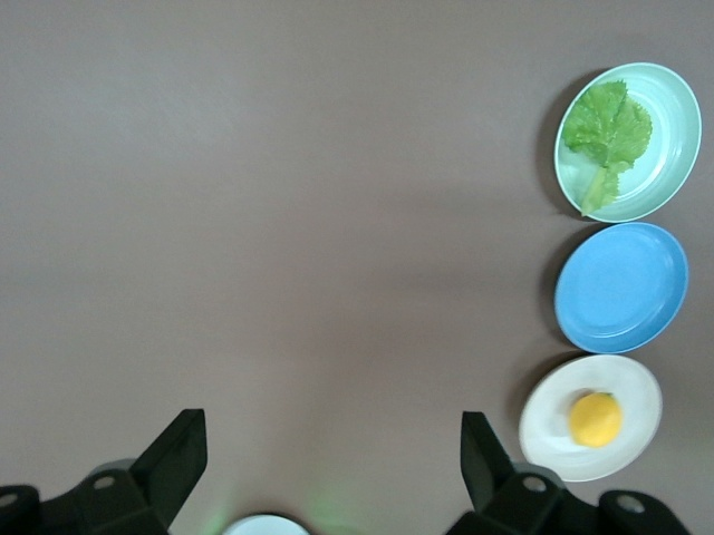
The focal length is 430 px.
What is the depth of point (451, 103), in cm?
54.2
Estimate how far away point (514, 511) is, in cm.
9.5
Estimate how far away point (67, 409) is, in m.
0.612
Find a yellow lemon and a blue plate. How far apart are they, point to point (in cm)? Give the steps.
Yellow lemon: pixel (596, 412), depth ≈ 64.5 cm
Blue plate: pixel (620, 289), depth ≈ 62.6 cm
Offset in the image plane ≈ 18.9 cm
Depth offset = 64.5 - 62.6 = 1.9 cm
Total distance = √(offset in the image plane² + depth offset²) = √(18.9² + 1.9²) = 19.0 cm
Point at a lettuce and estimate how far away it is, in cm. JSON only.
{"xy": [608, 127], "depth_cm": 54.9}
